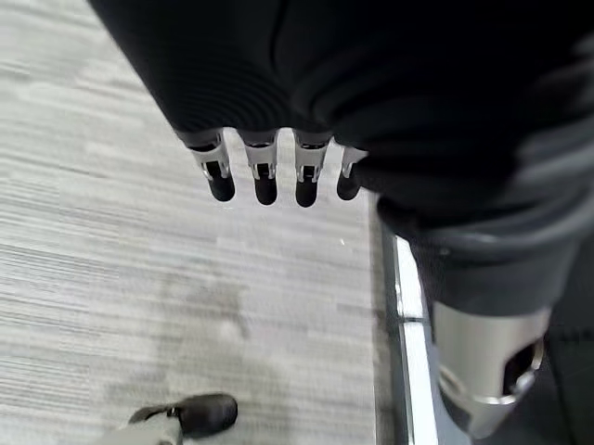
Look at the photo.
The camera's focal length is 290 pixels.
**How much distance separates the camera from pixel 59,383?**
Depth: 50.3 cm.

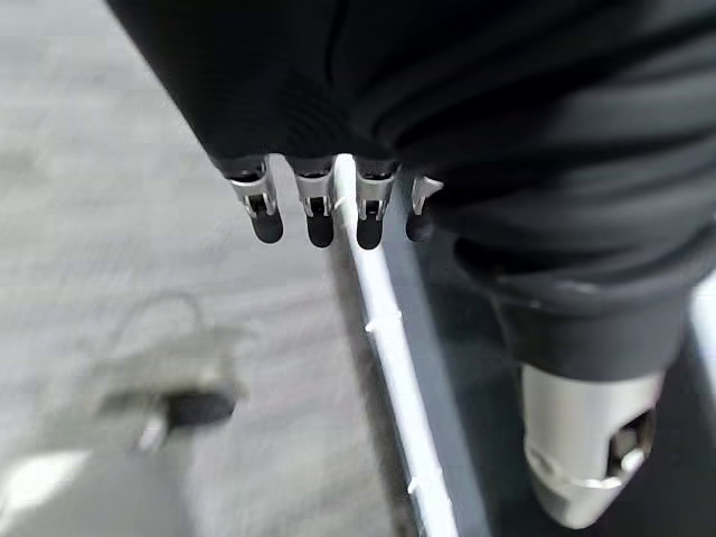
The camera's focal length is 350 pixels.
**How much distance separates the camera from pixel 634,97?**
Depth: 4.3 cm.

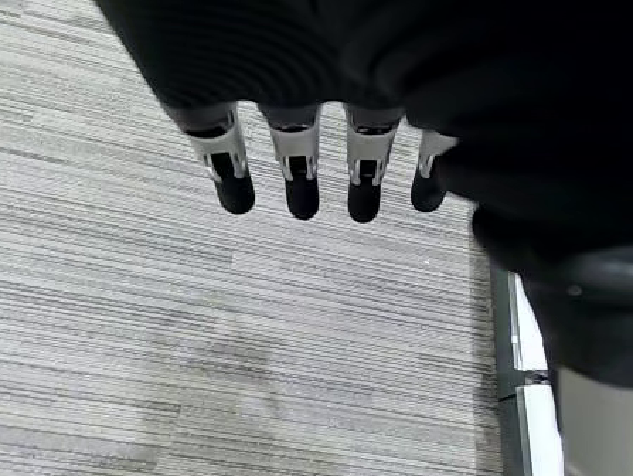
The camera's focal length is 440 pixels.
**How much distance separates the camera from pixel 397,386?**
Depth: 62.3 cm.

